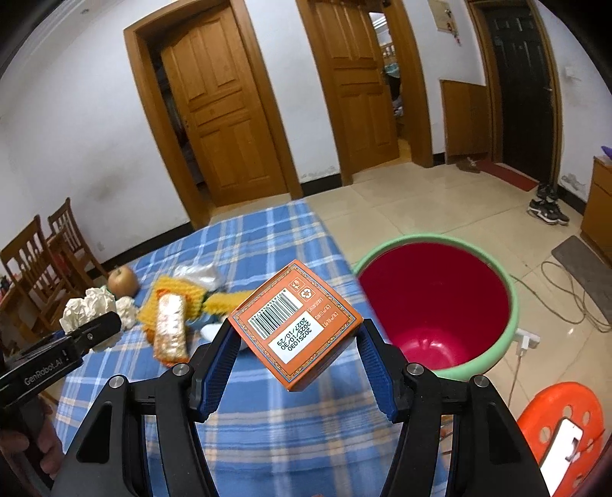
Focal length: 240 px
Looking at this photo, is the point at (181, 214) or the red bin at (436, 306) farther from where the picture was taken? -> point at (181, 214)
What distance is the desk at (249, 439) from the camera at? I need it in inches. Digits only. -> 6.4
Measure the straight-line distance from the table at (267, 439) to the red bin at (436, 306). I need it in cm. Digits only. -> 37.4
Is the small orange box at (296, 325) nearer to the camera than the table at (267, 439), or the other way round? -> small orange box
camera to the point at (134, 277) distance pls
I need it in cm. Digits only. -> 38.6
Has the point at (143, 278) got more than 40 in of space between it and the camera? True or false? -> false
